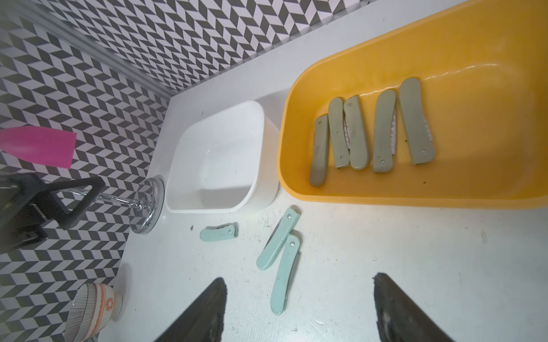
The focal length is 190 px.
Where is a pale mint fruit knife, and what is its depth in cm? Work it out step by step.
Location: (274, 244)
Endpoints: (260, 269), (294, 210)
Size in the image = sqrt((294 - 260)^2 + (269 - 210)^2) = 68 px
Actual size: about 9.3 cm
Distance = focal length * actual size / size in the image = 190 * 9.3 / 68 = 26.0 cm
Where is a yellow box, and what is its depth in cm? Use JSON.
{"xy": [474, 51], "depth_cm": 19.1}
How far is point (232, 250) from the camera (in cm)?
31.6
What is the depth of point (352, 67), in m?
0.229
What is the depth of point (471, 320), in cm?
15.7
